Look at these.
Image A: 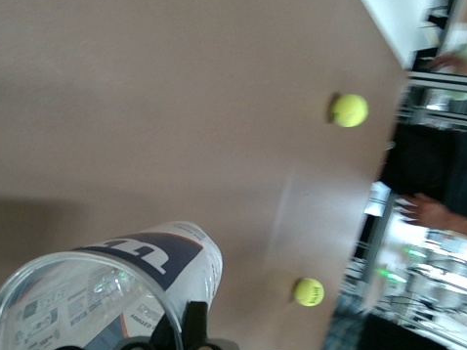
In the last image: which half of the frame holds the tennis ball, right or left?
Right.
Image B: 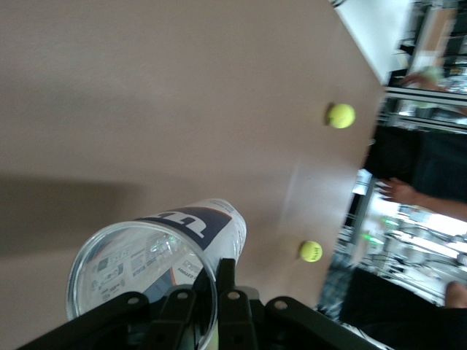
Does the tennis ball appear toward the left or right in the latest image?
Right.
